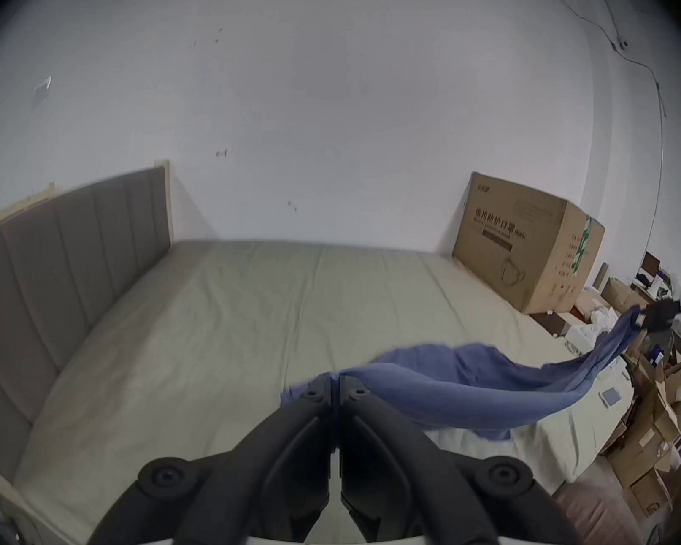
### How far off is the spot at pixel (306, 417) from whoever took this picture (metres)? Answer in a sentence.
From where the picture was taken, the spot at pixel (306, 417) is about 0.075 m away.

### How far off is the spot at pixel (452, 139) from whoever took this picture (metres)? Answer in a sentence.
From where the picture was taken, the spot at pixel (452, 139) is about 1.014 m away.

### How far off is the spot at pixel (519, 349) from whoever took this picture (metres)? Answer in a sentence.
From where the picture was taken, the spot at pixel (519, 349) is about 0.595 m away.

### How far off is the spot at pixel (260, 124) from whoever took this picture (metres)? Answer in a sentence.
From where the picture was taken, the spot at pixel (260, 124) is about 0.853 m away.

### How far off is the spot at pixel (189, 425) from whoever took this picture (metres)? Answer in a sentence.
From where the picture was taken, the spot at pixel (189, 425) is about 0.297 m away.

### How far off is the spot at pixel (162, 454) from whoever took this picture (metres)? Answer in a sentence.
From where the picture was taken, the spot at pixel (162, 454) is about 0.234 m away.

